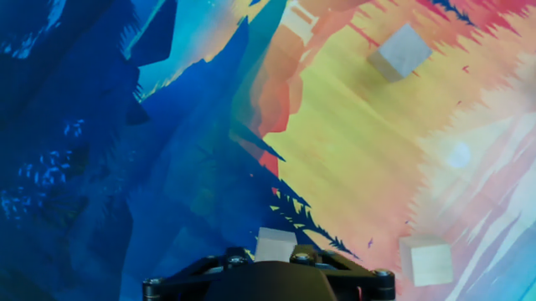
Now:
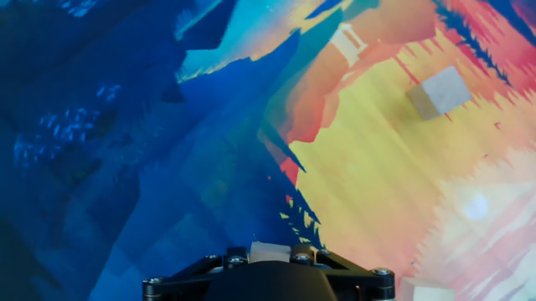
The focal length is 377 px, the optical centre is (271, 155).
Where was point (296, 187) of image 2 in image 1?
[280, 178]
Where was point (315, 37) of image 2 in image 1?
[264, 22]
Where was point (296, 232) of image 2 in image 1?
[290, 220]
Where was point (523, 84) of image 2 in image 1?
[485, 19]
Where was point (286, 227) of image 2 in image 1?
[279, 217]
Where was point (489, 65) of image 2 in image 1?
[447, 8]
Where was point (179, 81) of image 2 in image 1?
[140, 100]
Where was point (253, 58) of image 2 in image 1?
[207, 59]
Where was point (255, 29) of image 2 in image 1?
[201, 29]
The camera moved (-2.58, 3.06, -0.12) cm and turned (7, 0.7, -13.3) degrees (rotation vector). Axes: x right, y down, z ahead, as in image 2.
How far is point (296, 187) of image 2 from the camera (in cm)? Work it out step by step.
Match in image 1: (280, 178)
Lens distortion: small
Corrected for the turn = (280, 178) rotated by (-7, -0.7, 13.3) degrees = (265, 225)
Shift in y = 225 − 187 = 38 px
Pixels from centre = 225 − 155 = 70 px
Depth = (focal length × move down − pixels from centre × move ahead) / shift = (377 × 3.06 − 70 × (-0.12)) / 38 = (1153.62 − (-8.4)) / 38 = 1162.02 / 38 = 30.6 cm
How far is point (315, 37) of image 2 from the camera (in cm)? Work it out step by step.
Match in image 1: (264, 22)
Lens distortion: small
Corrected for the turn = (264, 22) rotated by (-7, -0.7, 13.3) degrees = (284, 73)
Shift in y = 73 − 37 = 36 px
Pixels from centre = 73 − 155 = -82 px
Depth = (focal length × move down − pixels from centre × move ahead) / shift = (377 × 3.06 − (-82) × (-0.12)) / 36 = (1153.62 − 9.84) / 36 = 1143.78 / 36 = 31.8 cm
